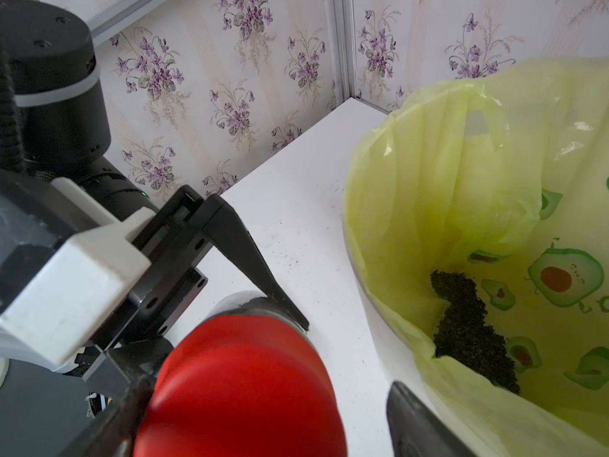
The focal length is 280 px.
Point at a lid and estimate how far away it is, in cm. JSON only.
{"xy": [244, 401], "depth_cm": 7.8}
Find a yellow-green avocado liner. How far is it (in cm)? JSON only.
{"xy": [467, 163], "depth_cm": 28.3}
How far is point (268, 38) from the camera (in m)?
0.63
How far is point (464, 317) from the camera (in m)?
0.39
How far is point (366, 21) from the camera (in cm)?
63.1
